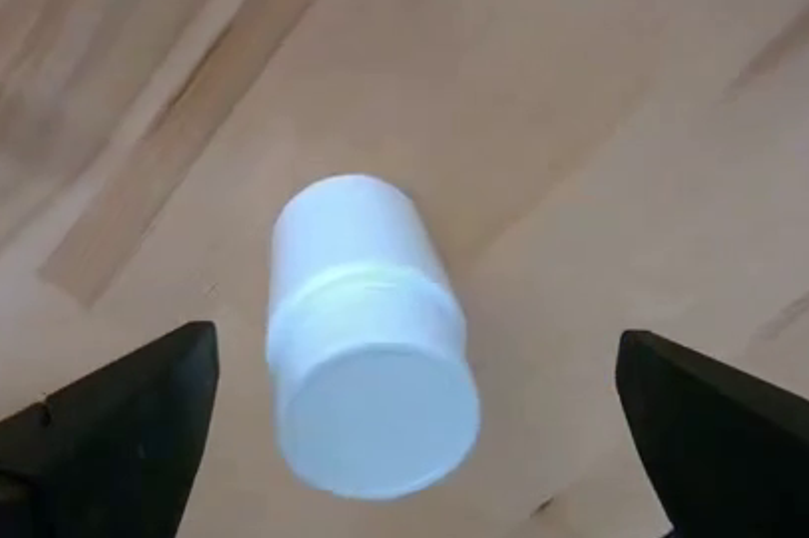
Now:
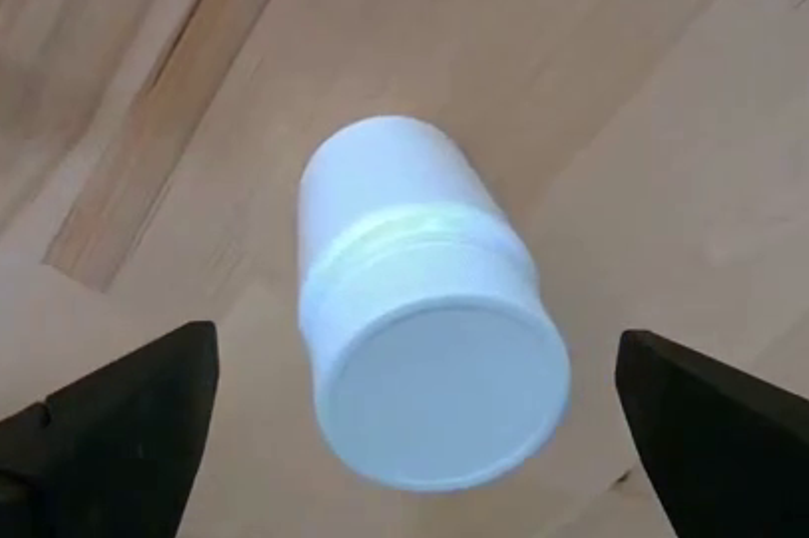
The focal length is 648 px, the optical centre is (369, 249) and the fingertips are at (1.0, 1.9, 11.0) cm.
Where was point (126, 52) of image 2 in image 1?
[135, 101]
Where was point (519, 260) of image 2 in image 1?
[452, 318]
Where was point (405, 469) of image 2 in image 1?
[348, 479]
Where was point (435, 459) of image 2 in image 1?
[373, 472]
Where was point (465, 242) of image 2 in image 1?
[410, 298]
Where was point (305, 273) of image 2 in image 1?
[275, 307]
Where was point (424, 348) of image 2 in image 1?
[369, 382]
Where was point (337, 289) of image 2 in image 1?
[303, 326]
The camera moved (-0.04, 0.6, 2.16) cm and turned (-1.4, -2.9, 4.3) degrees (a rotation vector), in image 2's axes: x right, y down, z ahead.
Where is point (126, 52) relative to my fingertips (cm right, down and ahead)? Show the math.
Match in image 1: (135, 101)
Lens distortion: small
Corrected for the turn = (135, 101) rotated by (1.4, 2.9, -4.3) degrees = (159, 104)
Parallax in y = 104 - 52 = 52 px
Pixels from centre = 104 - 249 = -145 px
Depth = (focal length * move down - pixels from centre * move ahead) / parallax = (648 * 0.6 - (-145) * 2.16) / 52 = (388.8 - (-313.2)) / 52 = 702 / 52 = 13.5 cm
Right of the camera = (x - centre x) * depth / focal length = (126 - 369) * 13.5 / 648 = -5.1 cm
Down from the camera = (y - centre y) * depth / focal length = (52 - 249) * 13.5 / 648 = -4.1 cm
From the fingertips = (right, down, depth) - fingertips = (-5.1, -4.1, 13.5) - (1.0, 1.9, 11.0) = (-6.1, -6.0, 2.5) cm
If I closed now, would that point be between the fingertips? no
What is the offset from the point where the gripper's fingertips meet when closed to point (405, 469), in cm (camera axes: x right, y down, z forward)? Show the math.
Match in image 1: (348, 479)
Lens distortion: small
Corrected for the turn = (348, 479) rotated by (1.4, 2.9, -4.3) degrees = (397, 461)
Parallax in x = 397 - 405 = -8 px, too small to triangulate
Depth: about 9.1 cm
Right of the camera = (x - centre x) * depth / focal length = (405 - 369) * 9.1 / 648 = 0.5 cm
Down from the camera = (y - centre y) * depth / focal length = (469 - 249) * 9.1 / 648 = 3.1 cm
From the fingertips = (right, down, depth) - fingertips = (0.5, 3.1, 9.1) - (1.0, 1.9, 11.0) = (-0.5, 1.2, -1.9) cm
If I closed now, would that point be between the fingertips? yes
